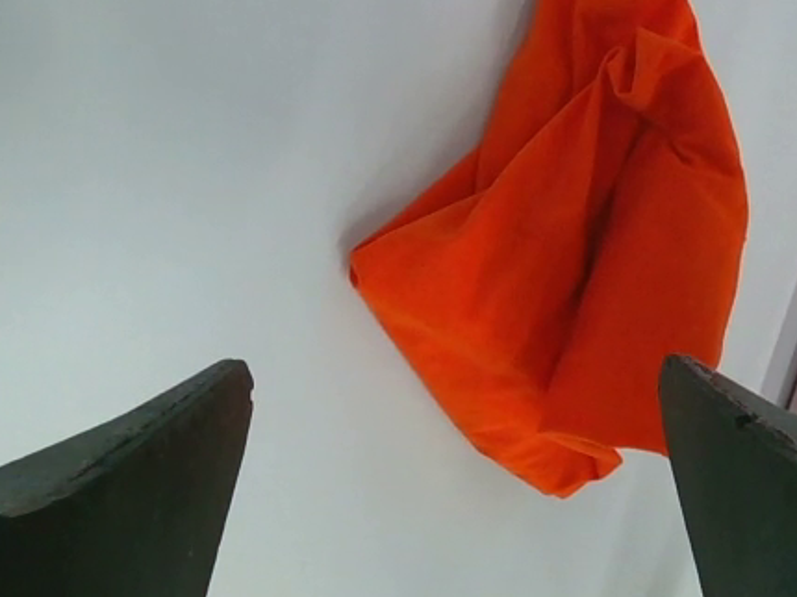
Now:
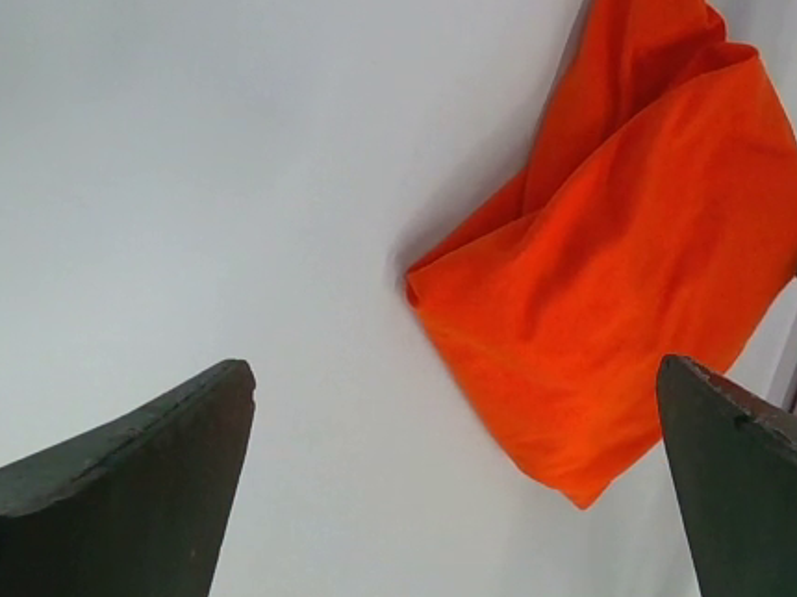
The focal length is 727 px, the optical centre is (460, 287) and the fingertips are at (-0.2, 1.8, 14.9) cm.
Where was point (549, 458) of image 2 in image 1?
[513, 446]
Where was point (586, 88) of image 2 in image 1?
[539, 59]
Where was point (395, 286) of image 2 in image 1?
[340, 267]
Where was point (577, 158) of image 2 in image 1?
[530, 133]
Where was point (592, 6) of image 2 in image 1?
out of view
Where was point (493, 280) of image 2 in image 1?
[437, 261]
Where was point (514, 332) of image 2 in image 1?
[461, 314]
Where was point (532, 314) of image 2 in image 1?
[479, 294]
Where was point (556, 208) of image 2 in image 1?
[505, 184]
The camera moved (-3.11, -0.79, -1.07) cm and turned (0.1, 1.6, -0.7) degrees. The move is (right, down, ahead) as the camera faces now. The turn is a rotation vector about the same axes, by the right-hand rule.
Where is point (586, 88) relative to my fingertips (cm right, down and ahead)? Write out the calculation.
Same point in image 1: (539, 59)
Lens distortion: small
Corrected for the turn = (539, 59) rotated by (-0.1, -1.6, 0.7) degrees = (521, 62)
Parallax in x = 521 − 586 = -65 px
Pixels from centre = 521 − 460 = 61 px
Depth = (focal length × move right − pixels from centre × move ahead) ÷ parallax = (727 × (-3.11) − 61 × (-1.07)) ÷ (-65) = (-2260.97 − (-65.27)) ÷ (-65) = -2195.7 ÷ (-65) = 33.8 cm
Right of the camera = (x − centre x) × depth ÷ focal length = (586 − 460) × 33.8 ÷ 727 = 5.9 cm
Down from the camera = (y − centre y) × depth ÷ focal length = (88 − 287) × 33.8 ÷ 727 = -9.3 cm
From the fingertips = (right, down, depth) − fingertips = (5.9, -9.3, 33.8) − (-0.2, 1.8, 14.9) = (6.1, -11.1, 18.9) cm
If I closed now, would that point be between the fingertips? no
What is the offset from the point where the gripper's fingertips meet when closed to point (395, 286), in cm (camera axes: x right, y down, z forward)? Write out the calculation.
Same point in image 1: (340, 267)
Lens distortion: small
Corrected for the turn = (340, 267) rotated by (-0.1, -1.6, 0.7) degrees = (319, 267)
Parallax in x = 319 − 395 = -76 px
Pixels from centre = 319 − 460 = -141 px
Depth = (focal length × move right − pixels from centre × move ahead) ÷ parallax = (727 × (-3.11) − (-141) × (-1.07)) ÷ (-76) = (-2260.97 − 150.87) ÷ (-76) = -2411.84 ÷ (-76) = 31.7 cm
Right of the camera = (x − centre x) × depth ÷ focal length = (395 − 460) × 31.7 ÷ 727 = -2.8 cm
Down from the camera = (y − centre y) × depth ÷ focal length = (286 − 287) × 31.7 ÷ 727 = 0.0 cm
From the fingertips = (right, down, depth) − fingertips = (-2.8, 0.0, 31.7) − (-0.2, 1.8, 14.9) = (-2.6, -1.8, 16.8) cm
If I closed now, would that point be between the fingertips? no
